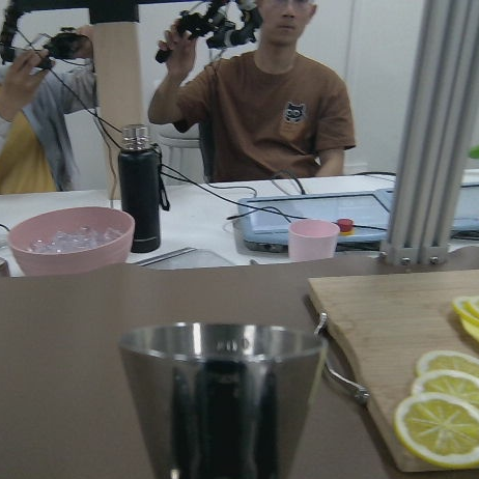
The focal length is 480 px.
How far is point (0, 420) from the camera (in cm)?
37.6
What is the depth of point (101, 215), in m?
0.798
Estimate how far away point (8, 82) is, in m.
1.001
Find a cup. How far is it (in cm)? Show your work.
Pixel: (221, 393)
Edge pixels: (137, 410), (306, 410)
Size in the image = 306 - 137 = 169 px
Real size ~ 5.0 cm
Distance from the camera = focal length * real size / size in the image = 480 * 5.0 / 169 = 14.2 cm
